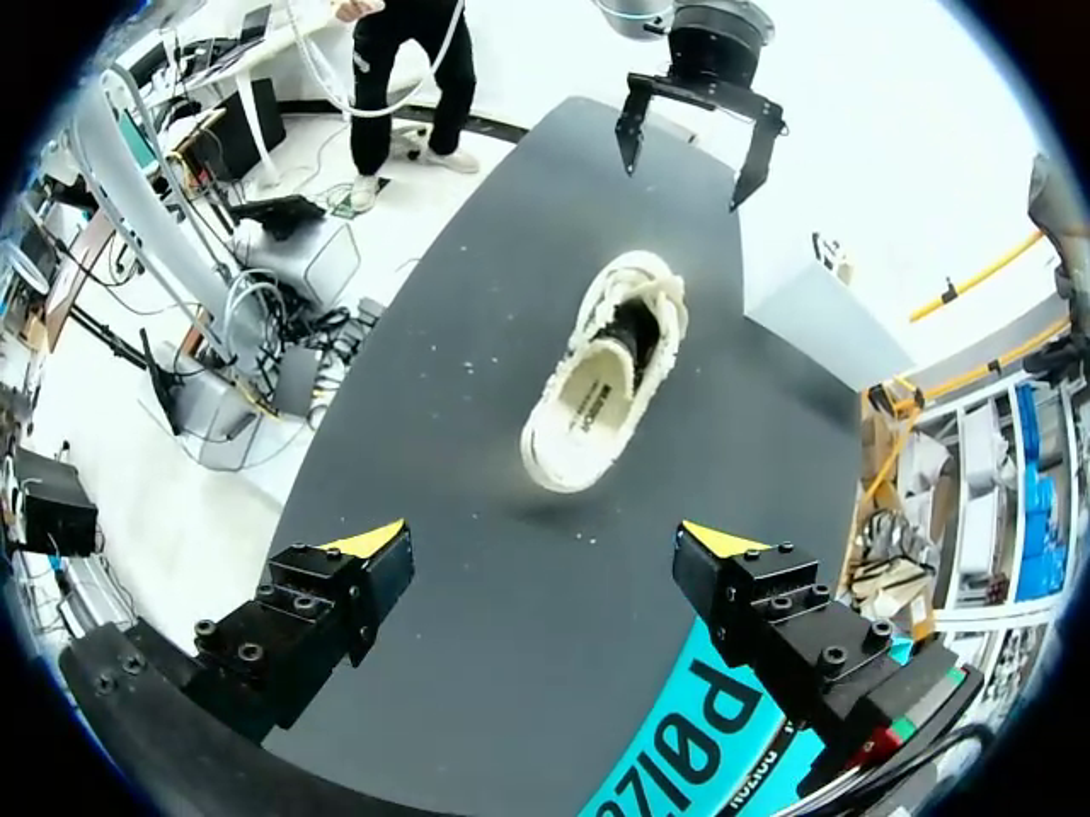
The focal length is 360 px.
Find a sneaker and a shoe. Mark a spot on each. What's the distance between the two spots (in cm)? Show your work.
Sneaker: pixel (365, 188), depth ≈ 116.6 cm
Shoe: pixel (634, 315), depth ≈ 29.9 cm
Gap in the image plane ≈ 116.3 cm
Depth gap = 116.6 - 29.9 = 86.7 cm
Straight-line distance = √(gap in the image plane² + depth gap²) = √(116.3² + 86.7²) = 145.1 cm
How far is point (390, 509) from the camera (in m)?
0.28
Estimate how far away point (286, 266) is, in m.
0.76
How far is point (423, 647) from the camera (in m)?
0.25
